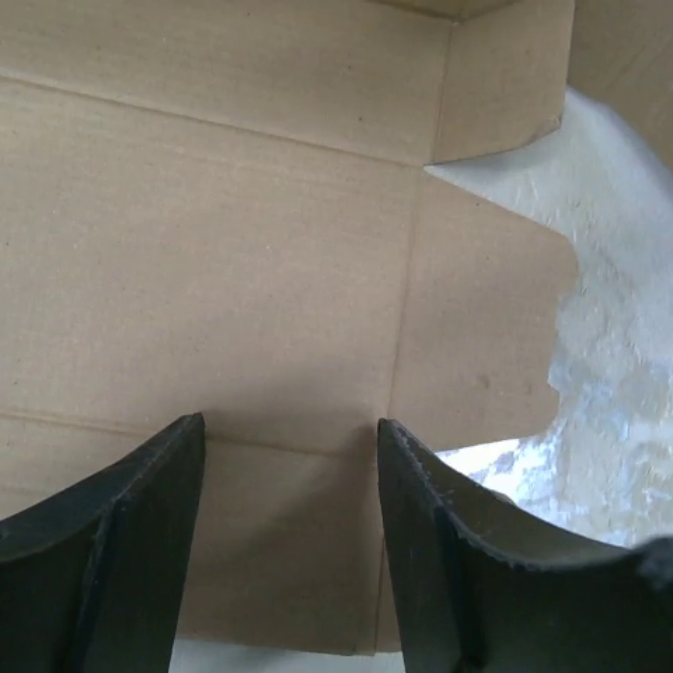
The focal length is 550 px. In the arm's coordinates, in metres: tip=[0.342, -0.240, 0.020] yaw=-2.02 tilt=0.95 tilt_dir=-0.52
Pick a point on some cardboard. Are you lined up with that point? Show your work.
Cardboard: pixel (147, 211)
Going straight down, the gripper lands at: (288, 429)
Offset right in the image ≈ -0.041 m
Offset up in the image ≈ 0.061 m
Image right, in the arm's axes = (cos(yaw), sin(yaw)) = (cos(-2.02), sin(-2.02)) = (-0.434, -0.901)
Image up, in the arm's axes = (-sin(yaw), cos(yaw)) = (0.901, -0.434)
Move = offset right · image right + offset up · image up = -0.041 · (-0.434, -0.901) + 0.061 · (0.901, -0.434) = (0.073, 0.010) m
Target = tip + move = (0.342, -0.240) + (0.073, 0.010) = (0.415, -0.230) m
Distance to move = √(0.073² + 0.010²) = 0.074 m
Lined up (within 0.02 m)? 0.074 ≥ 0.02, so no
